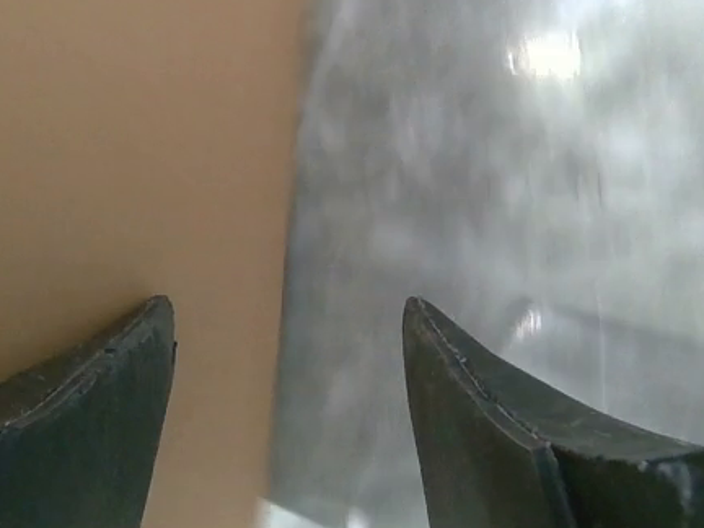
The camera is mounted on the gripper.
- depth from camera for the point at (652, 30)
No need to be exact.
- Approximately 16 centimeters
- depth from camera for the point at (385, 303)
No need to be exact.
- Approximately 20 centimeters
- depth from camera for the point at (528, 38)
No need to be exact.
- Approximately 17 centimeters
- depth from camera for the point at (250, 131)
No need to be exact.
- Approximately 18 centimeters
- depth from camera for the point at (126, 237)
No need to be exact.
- Approximately 14 centimeters
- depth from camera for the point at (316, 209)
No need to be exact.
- Approximately 21 centimeters
